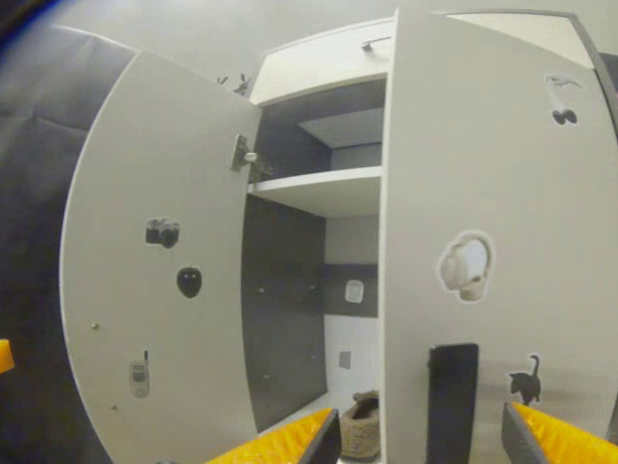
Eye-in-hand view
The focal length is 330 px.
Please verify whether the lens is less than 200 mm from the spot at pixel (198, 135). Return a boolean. False
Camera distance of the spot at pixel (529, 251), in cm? 19.5 cm
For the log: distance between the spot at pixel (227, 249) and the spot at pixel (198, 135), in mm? 181 mm
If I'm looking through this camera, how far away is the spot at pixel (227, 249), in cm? 44.9 cm
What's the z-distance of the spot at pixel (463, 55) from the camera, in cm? 22.2 cm
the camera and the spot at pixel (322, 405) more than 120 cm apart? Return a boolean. False
